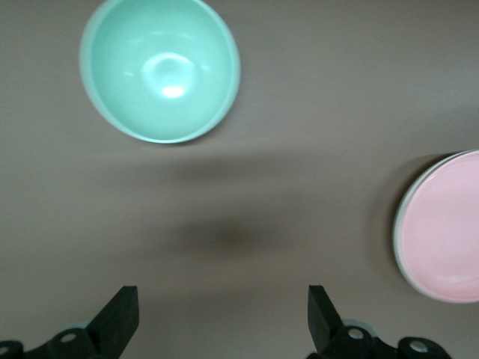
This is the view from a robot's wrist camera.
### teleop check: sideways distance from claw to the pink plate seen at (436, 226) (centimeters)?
right by 26.0 centimetres

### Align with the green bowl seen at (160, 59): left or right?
left

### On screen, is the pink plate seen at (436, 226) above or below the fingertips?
above

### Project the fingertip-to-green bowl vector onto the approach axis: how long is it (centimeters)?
~15.1 centimetres

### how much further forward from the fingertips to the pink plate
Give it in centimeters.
~20.4 centimetres

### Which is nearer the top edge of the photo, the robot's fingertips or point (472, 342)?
the robot's fingertips

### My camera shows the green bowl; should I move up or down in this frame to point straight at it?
up

